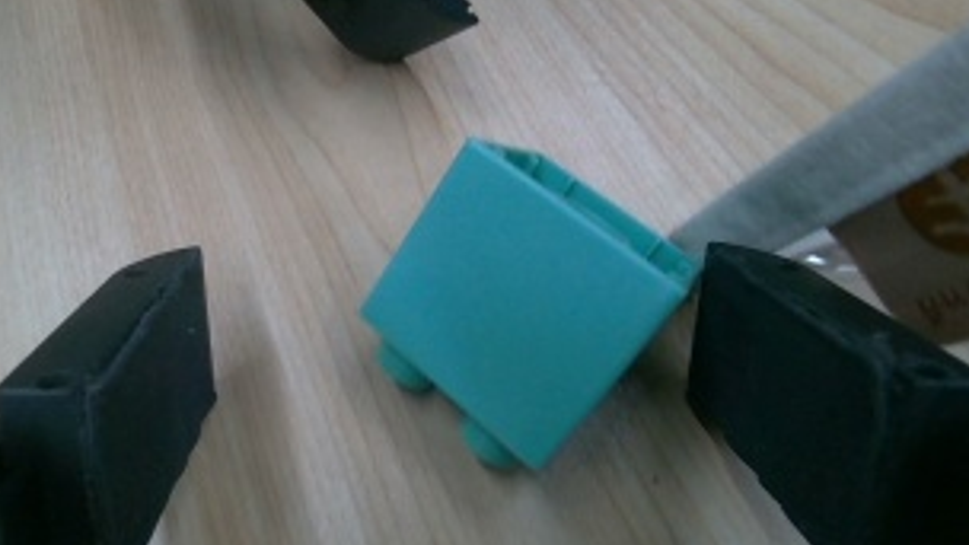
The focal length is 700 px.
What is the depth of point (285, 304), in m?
0.109
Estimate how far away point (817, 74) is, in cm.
13.5
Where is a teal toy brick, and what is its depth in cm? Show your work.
Position in the image: (533, 285)
Opposite edges: (411, 228), (615, 381)
Span in the image = √((615 - 411)² + (381 - 228)²) = 255 px
True span ≈ 2.8 cm
Depth = focal length × true span / span in the image = 700 × 2.8 / 255 = 7.7 cm
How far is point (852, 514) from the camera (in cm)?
6.4
